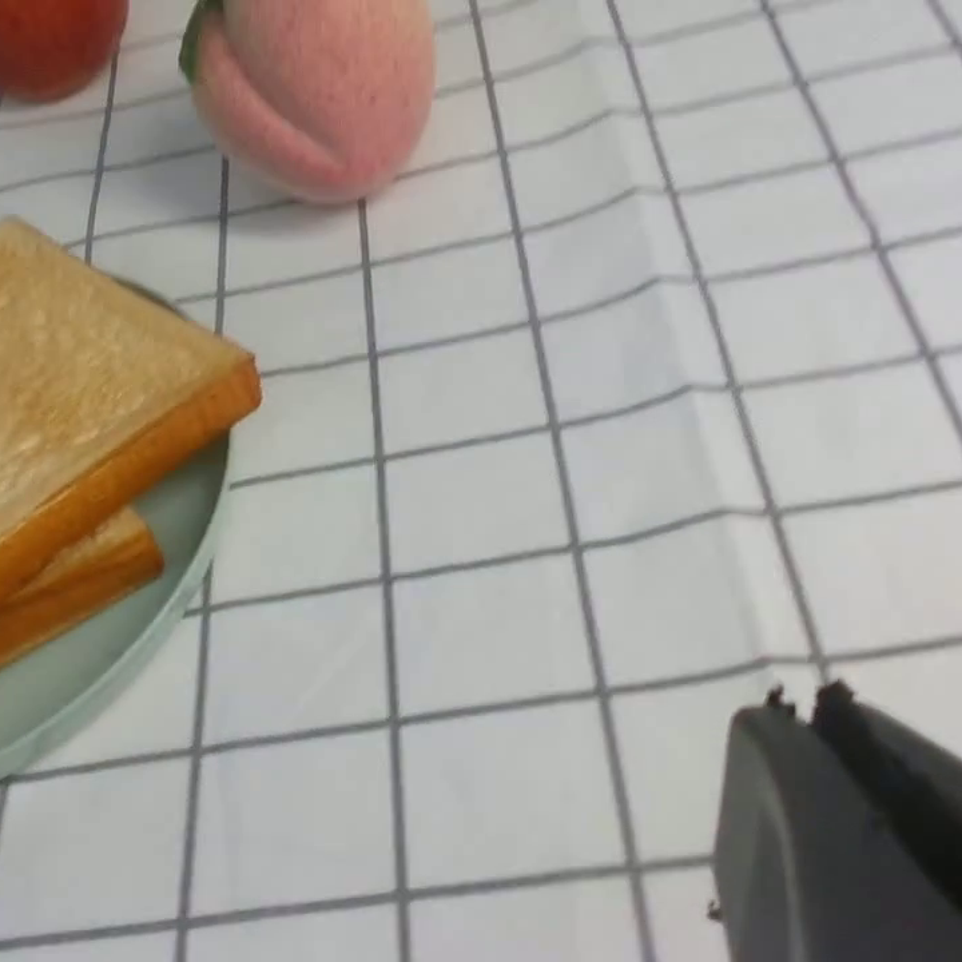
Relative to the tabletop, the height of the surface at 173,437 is 0.03 meters.
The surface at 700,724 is 0.00 meters above the tabletop.
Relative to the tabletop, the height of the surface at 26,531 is 0.04 meters.
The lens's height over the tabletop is 0.24 meters.
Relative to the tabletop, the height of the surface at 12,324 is 0.04 meters.
